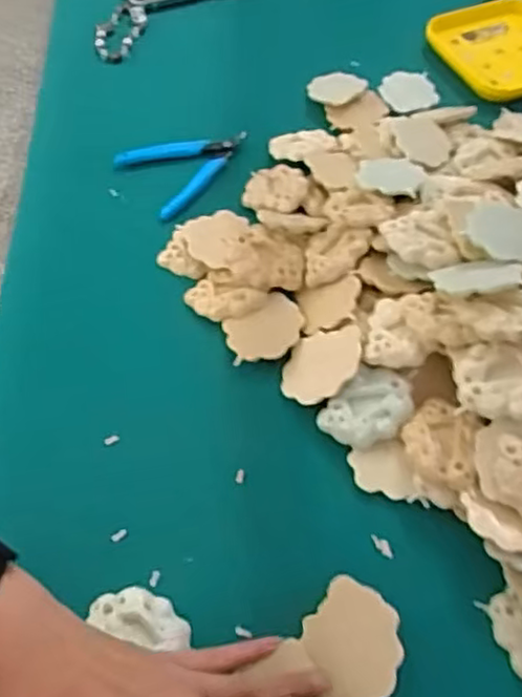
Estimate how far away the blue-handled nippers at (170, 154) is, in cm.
66.8
